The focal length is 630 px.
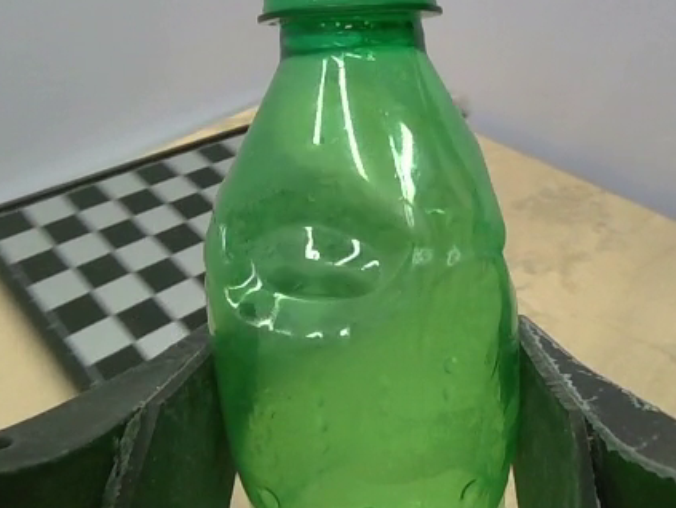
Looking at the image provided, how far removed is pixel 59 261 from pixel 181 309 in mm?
122

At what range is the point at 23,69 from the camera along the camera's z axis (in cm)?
62.5

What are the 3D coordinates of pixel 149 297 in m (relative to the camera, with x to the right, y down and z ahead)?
(-0.153, 0.035, 0.533)

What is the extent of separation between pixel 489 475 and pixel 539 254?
0.56 m

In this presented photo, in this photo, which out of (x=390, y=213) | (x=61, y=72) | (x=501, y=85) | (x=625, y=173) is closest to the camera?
(x=390, y=213)

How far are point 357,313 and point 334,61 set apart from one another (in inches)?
1.58

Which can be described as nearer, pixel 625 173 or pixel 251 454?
pixel 251 454

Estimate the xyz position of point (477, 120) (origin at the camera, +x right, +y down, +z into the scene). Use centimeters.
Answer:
(19.2, -18.4, 83.9)

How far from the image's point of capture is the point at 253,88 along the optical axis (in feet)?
2.86

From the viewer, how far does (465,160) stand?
0.341 ft

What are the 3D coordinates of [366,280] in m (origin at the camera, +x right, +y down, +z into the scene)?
(0.005, 0.004, 0.097)

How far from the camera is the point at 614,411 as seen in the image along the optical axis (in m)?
0.09

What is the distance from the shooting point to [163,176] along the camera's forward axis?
66.7cm

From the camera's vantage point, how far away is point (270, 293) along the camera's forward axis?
101 millimetres

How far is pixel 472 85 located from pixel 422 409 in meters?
0.78

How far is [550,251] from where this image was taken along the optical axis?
0.64 metres

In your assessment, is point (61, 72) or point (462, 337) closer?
point (462, 337)

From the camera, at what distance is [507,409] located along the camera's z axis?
0.368ft

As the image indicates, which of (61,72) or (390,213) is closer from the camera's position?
(390,213)

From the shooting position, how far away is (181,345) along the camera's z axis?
0.12m

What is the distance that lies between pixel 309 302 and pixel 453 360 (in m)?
0.03

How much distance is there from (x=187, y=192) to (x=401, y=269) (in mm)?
576

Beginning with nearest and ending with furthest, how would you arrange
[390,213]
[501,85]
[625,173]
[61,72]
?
[390,213] → [61,72] → [625,173] → [501,85]
